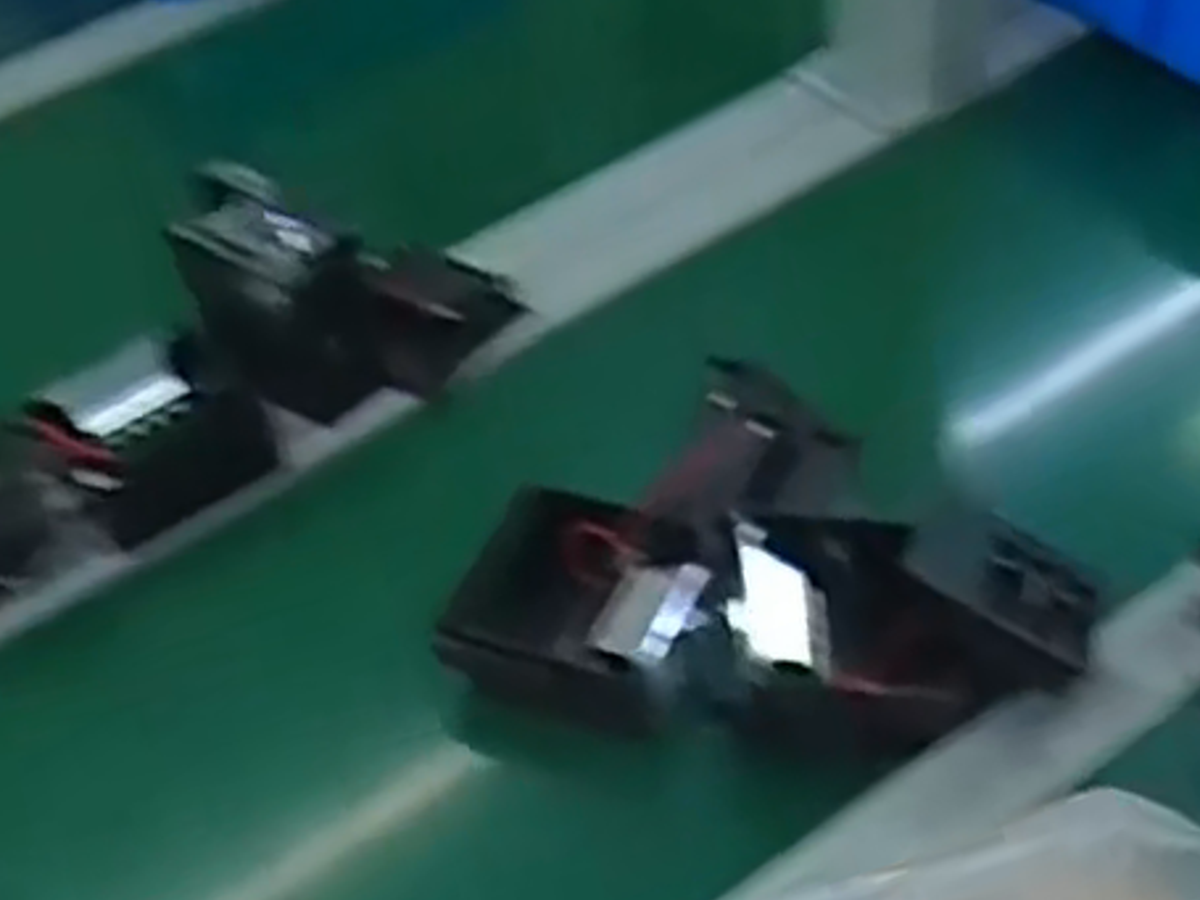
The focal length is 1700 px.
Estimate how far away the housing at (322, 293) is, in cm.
77.4
